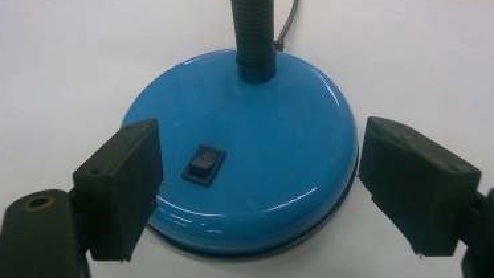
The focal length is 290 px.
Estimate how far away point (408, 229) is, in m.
0.082
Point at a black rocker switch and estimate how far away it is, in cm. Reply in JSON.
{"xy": [204, 163], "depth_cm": 14.2}
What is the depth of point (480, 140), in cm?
16.9
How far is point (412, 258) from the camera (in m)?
0.134
